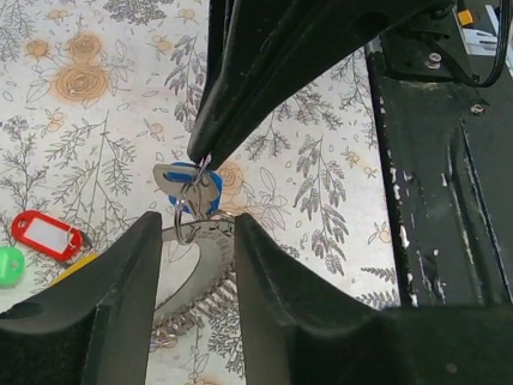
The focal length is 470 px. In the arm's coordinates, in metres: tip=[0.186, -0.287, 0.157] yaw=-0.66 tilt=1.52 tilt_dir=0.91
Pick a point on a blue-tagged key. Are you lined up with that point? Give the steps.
Blue-tagged key: pixel (201, 198)
Going straight down, the gripper lands at: (190, 345)
Offset right in the image ≈ 0.002 m
Offset up in the image ≈ 0.017 m
Image right, in the arm's axes = (cos(yaw), sin(yaw)) = (cos(-0.66), sin(-0.66)) = (0.790, -0.613)
Image up, in the arm's axes = (-sin(yaw), cos(yaw)) = (0.613, 0.790)
Move = offset right × image right + offset up × image up = 0.002 × (0.790, -0.613) + 0.017 × (0.613, 0.790) = (0.012, 0.012) m
Target = tip + move = (0.186, -0.287) + (0.012, 0.012) = (0.198, -0.275) m
Distance to move = √(0.012² + 0.012²) = 0.017 m
Lined up (within 0.02 m)? 0.017 < 0.02, so yes
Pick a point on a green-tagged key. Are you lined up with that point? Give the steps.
Green-tagged key: pixel (5, 260)
Going straight down, the gripper lands at: (190, 345)
Offset right in the image ≈ -0.111 m
Offset up in the image ≈ 0.043 m
Image right, in the arm's axes = (cos(yaw), sin(yaw)) = (cos(-0.66), sin(-0.66)) = (0.790, -0.613)
Image up, in the arm's axes = (-sin(yaw), cos(yaw)) = (0.613, 0.790)
Move = offset right × image right + offset up × image up = -0.111 × (0.790, -0.613) + 0.043 × (0.613, 0.790) = (-0.061, 0.102) m
Target = tip + move = (0.186, -0.287) + (-0.061, 0.102) = (0.125, -0.185) m
Distance to move = √((-0.061)² + 0.102²) = 0.119 m
Lined up (within 0.02 m)? 0.119 ≥ 0.02, so no
